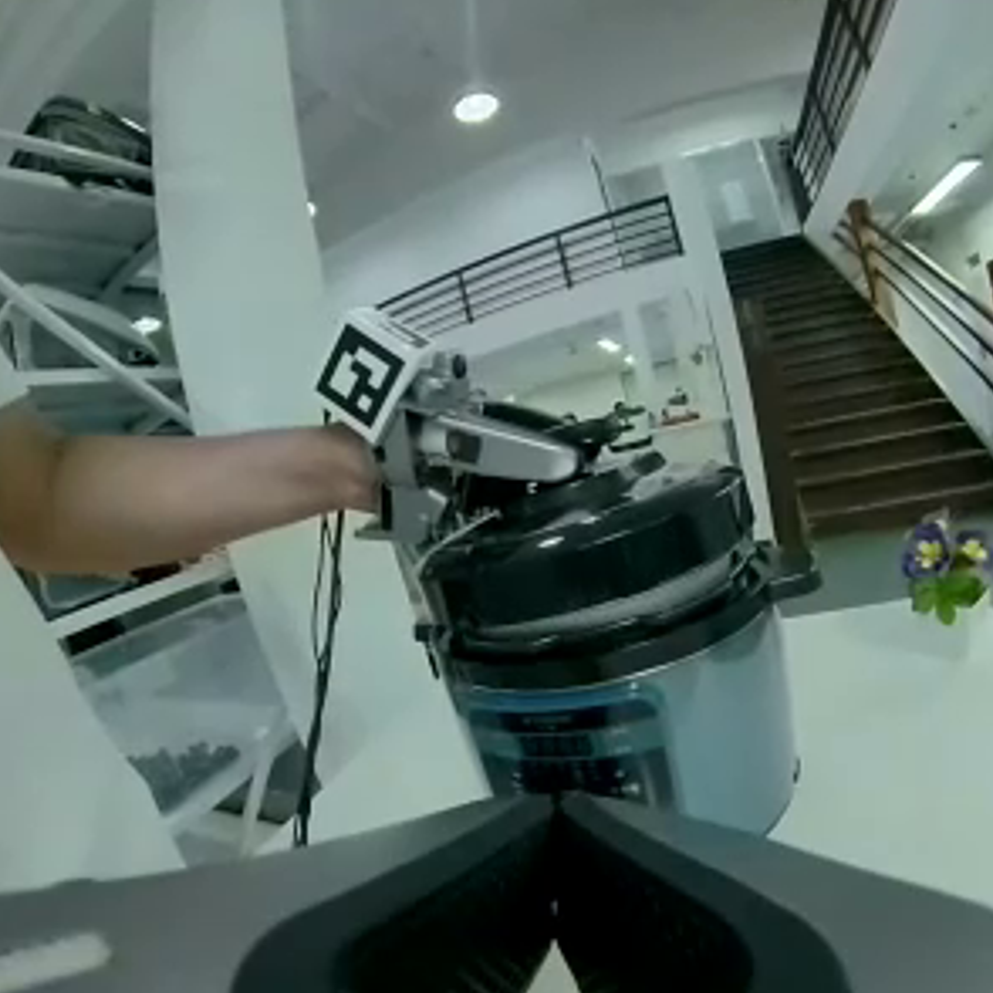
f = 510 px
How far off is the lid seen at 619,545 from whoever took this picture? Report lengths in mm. Close to 255 millimetres.
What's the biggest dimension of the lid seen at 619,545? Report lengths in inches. I make the lid seen at 619,545 about 7.7 inches.
